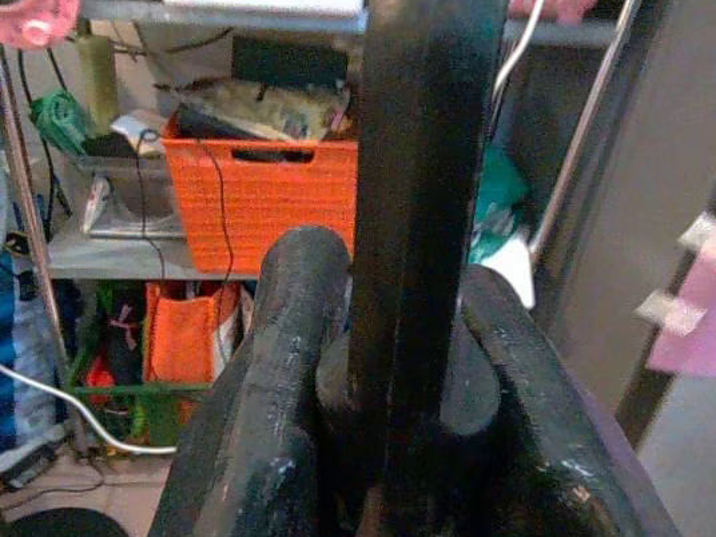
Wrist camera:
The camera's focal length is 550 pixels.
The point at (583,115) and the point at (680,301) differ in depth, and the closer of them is the point at (680,301).
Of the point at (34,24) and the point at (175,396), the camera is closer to the point at (34,24).
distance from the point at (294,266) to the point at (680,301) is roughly 675 millimeters
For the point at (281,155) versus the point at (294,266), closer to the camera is the point at (294,266).
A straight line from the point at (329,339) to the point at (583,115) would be 796 millimeters long.
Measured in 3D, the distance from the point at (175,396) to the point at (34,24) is 587 millimeters.
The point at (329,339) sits 68 millimeters from the camera.
